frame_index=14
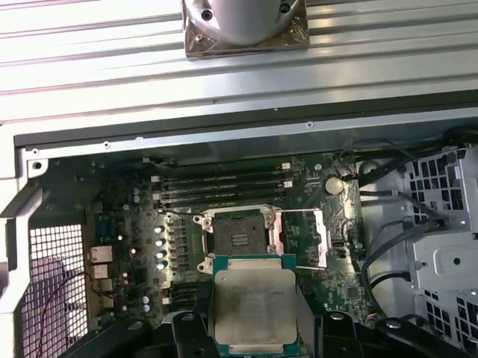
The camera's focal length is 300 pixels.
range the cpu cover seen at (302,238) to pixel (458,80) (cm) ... 28
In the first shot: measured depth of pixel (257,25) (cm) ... 34
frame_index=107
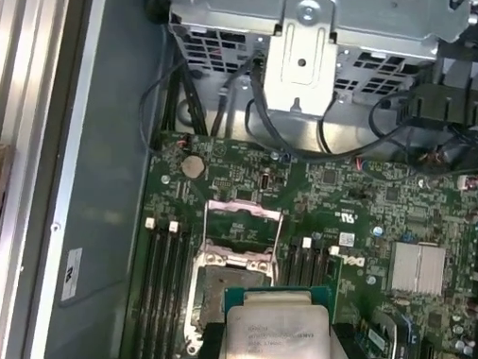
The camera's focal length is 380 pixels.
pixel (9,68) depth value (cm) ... 38
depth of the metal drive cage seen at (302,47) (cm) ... 26
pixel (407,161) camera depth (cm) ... 32
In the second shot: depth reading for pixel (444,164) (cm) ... 33
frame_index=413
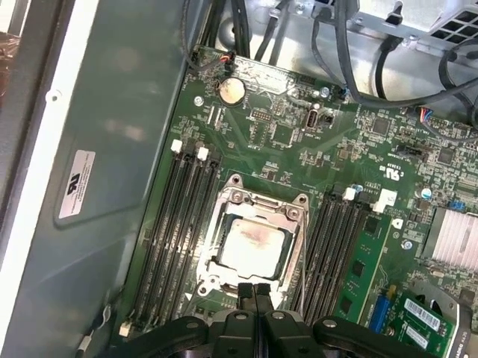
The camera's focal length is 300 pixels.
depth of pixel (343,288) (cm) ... 23
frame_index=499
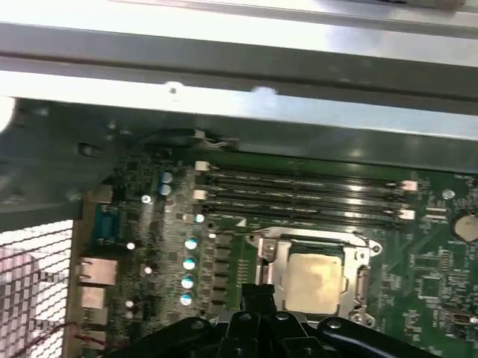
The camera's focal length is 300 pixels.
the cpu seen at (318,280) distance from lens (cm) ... 21
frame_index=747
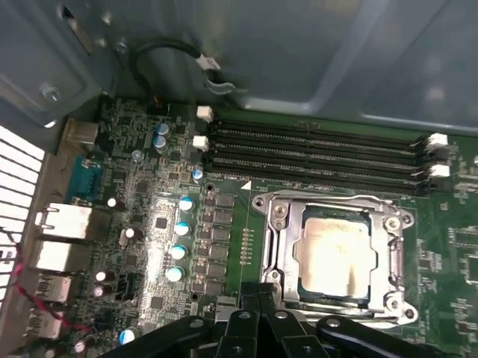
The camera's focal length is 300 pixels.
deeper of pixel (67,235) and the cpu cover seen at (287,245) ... cpu cover seen at (287,245)
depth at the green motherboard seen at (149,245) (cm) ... 18
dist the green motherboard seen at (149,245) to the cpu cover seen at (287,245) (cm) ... 8
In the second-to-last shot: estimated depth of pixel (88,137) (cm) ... 14
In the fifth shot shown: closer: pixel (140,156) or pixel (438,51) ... pixel (438,51)
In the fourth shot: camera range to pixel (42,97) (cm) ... 8
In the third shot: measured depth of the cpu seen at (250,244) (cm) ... 23
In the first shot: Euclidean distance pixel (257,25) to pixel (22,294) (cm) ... 34
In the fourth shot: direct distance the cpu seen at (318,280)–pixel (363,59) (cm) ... 18
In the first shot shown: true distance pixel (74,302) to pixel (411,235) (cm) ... 32
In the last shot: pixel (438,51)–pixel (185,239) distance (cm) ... 16
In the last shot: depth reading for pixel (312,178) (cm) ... 19
